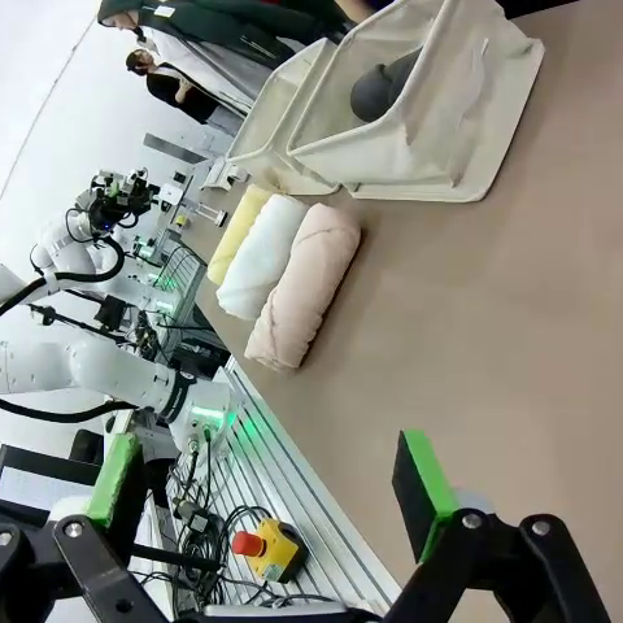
1. What gripper opening do I need for the pink towel @ column 304, row 303, in inches?
2.7 inches
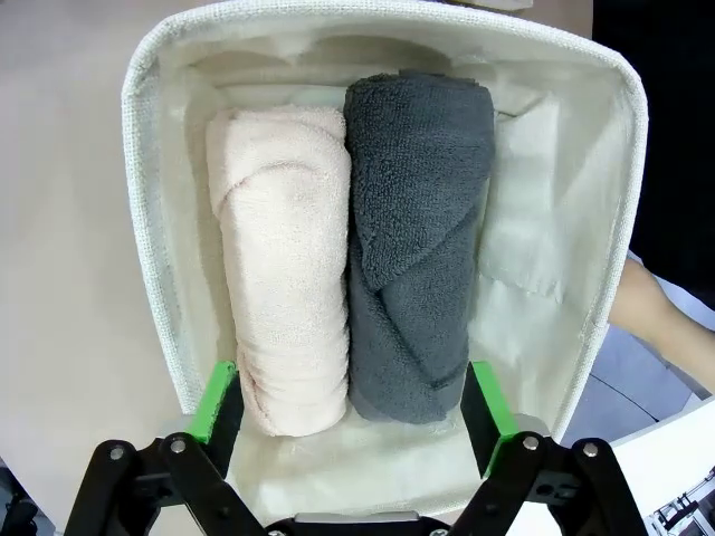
2. What gripper opening do I need for the pale pinkish-beige towel @ column 284, row 268, in inches?
2.4 inches
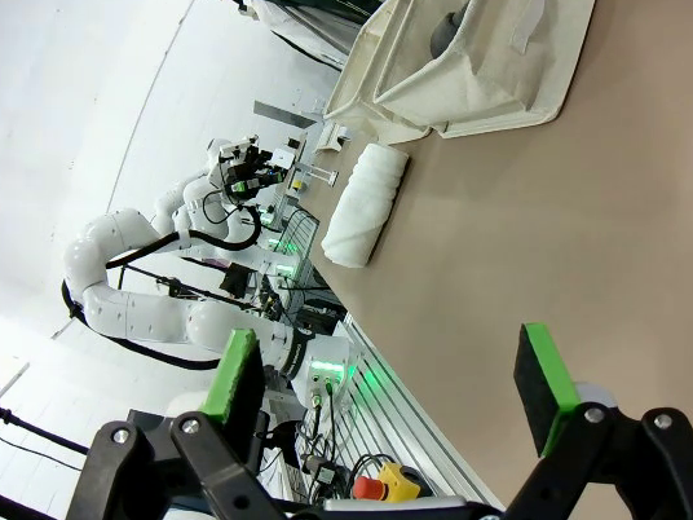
3. What gripper opening do I need for the white towel @ column 365, row 207, in inches?
3.3 inches
